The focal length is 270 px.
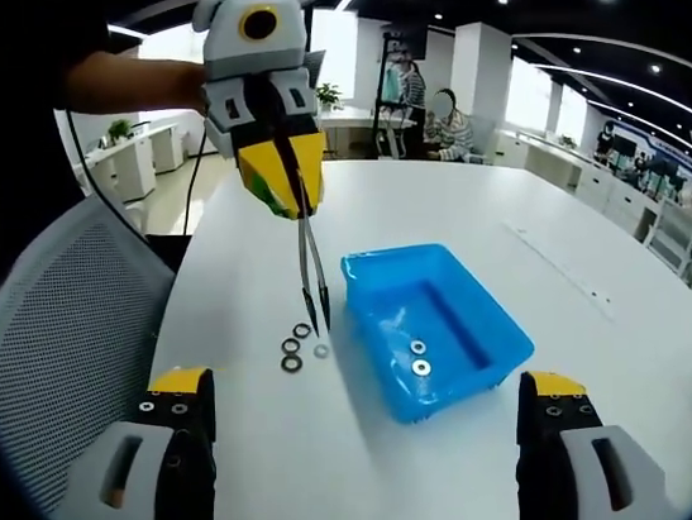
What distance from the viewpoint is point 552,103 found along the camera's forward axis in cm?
355.4

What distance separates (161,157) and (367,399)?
4267mm

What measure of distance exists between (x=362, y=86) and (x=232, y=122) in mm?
4393

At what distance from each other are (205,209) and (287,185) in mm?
443

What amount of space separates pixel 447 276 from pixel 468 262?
10.2 cm

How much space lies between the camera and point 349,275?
0.24 meters

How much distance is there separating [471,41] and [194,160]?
15.920 ft

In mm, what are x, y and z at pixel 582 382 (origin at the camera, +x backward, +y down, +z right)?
(-177, 135, 247)

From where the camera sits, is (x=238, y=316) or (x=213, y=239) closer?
(x=238, y=316)

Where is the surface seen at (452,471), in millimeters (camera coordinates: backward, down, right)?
(-139, 157, 73)

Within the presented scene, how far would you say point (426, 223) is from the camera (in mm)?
452

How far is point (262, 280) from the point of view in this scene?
1.039 feet

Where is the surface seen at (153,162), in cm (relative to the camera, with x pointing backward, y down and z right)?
(-301.7, -139.9, -288.7)

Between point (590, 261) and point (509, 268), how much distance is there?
24.1 centimetres

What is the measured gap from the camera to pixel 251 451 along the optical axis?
6.04 inches

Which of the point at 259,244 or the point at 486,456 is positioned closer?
the point at 486,456

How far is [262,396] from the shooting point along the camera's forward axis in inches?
7.66

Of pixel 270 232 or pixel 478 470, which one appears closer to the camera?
pixel 478 470

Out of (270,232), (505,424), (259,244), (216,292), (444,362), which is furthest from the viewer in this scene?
(270,232)

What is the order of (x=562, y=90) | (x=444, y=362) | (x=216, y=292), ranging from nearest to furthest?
(x=444, y=362)
(x=216, y=292)
(x=562, y=90)

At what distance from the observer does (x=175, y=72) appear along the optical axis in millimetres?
178

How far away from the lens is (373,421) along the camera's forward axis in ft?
0.59

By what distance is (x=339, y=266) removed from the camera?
1.132ft
